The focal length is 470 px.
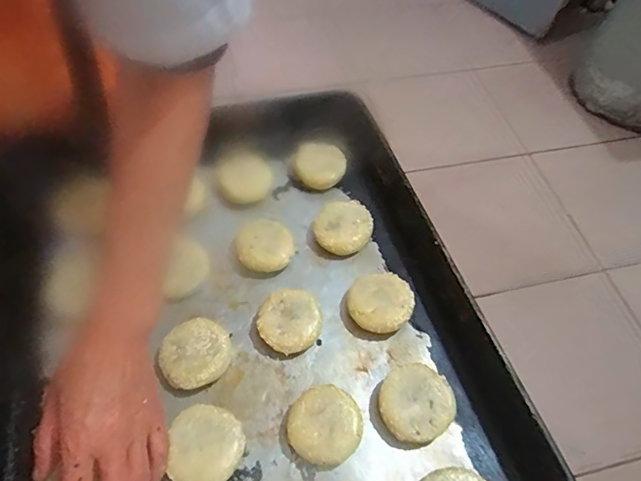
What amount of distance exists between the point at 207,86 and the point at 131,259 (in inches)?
5.17

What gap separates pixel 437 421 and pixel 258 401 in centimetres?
14.8

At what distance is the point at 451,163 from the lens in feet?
6.032

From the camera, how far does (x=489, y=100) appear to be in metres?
1.715

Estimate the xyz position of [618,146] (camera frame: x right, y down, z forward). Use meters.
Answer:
(1.012, -0.320, 1.601)

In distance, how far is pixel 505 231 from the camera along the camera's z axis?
1.644 metres

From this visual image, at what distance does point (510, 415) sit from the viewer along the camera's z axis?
38.5cm

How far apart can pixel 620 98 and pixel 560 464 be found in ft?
5.109

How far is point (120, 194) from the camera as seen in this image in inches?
12.53

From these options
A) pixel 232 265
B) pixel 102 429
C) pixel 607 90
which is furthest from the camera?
pixel 607 90

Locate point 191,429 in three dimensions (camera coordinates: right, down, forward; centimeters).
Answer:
(-10.0, 14.7, 36.1)

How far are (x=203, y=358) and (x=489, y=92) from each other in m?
1.634

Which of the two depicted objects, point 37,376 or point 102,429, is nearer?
point 102,429

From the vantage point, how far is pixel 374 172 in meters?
0.522

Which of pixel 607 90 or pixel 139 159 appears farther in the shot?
pixel 607 90

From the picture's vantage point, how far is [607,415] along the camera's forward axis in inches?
53.81

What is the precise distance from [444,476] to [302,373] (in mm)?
138

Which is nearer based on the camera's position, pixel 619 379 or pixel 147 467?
pixel 147 467

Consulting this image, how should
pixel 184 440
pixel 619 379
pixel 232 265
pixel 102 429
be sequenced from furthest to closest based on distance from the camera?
pixel 619 379
pixel 232 265
pixel 184 440
pixel 102 429

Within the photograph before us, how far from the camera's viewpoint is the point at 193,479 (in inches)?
13.54

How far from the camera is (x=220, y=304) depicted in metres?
0.449

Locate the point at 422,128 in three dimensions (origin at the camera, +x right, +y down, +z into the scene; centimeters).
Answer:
(42.2, -46.2, 192.4)

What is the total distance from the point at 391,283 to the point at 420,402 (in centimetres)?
11.0
